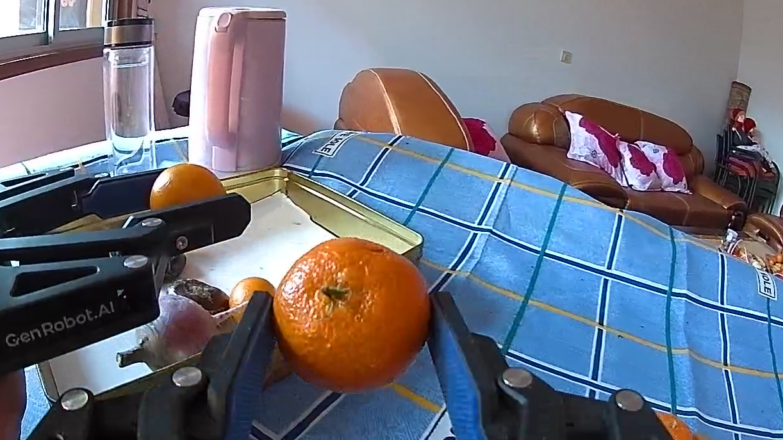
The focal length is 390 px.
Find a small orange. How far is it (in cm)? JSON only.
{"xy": [352, 303], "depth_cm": 9.8}
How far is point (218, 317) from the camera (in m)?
0.205
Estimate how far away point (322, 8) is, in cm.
230.5
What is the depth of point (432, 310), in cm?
10.9
